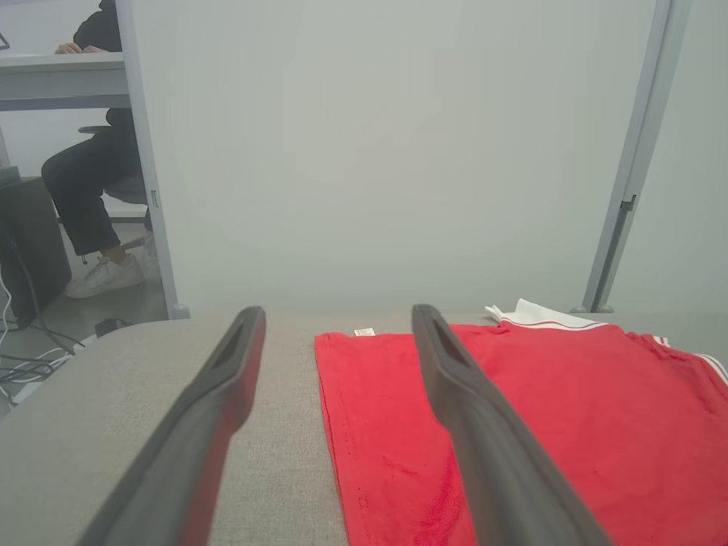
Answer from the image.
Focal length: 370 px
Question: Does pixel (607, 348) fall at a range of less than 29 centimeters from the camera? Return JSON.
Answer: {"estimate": false}

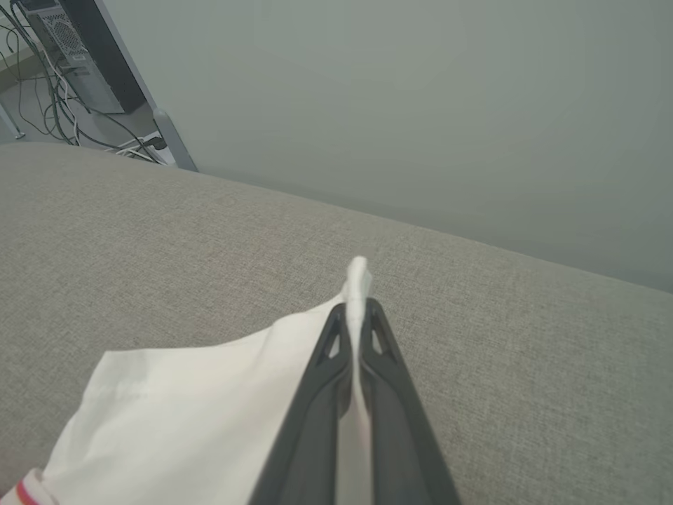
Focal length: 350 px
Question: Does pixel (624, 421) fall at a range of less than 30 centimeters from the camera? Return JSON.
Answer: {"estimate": true}

